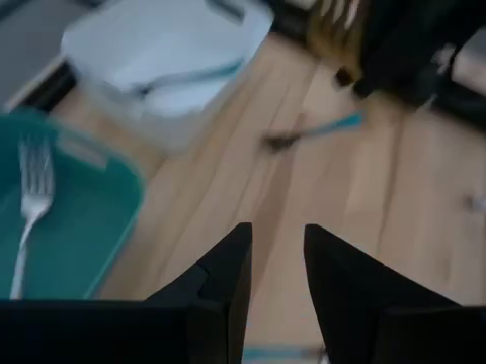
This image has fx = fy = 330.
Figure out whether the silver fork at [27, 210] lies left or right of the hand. left
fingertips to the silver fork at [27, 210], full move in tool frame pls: 20.7 cm to the left, 6.1 cm down and 15.9 cm forward
